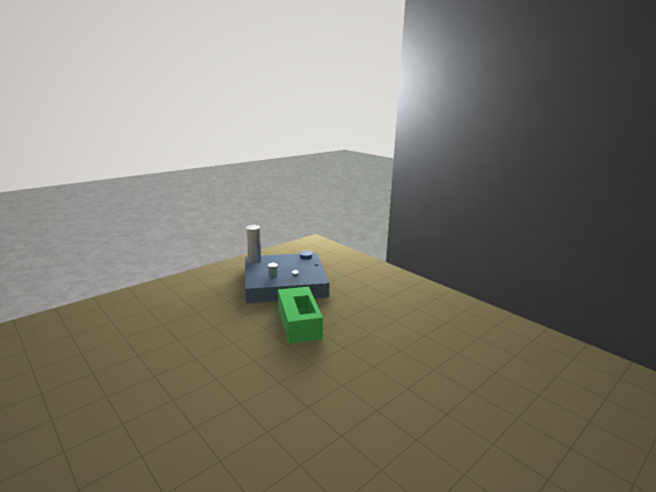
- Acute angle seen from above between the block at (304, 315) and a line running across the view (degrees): 76
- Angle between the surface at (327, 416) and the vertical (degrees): 90
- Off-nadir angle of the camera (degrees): 69
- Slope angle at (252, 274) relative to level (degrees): 0
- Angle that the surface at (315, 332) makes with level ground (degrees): 90
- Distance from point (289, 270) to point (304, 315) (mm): 156
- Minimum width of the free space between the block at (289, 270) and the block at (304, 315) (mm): 22
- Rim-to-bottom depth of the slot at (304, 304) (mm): 20
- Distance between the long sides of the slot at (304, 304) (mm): 22
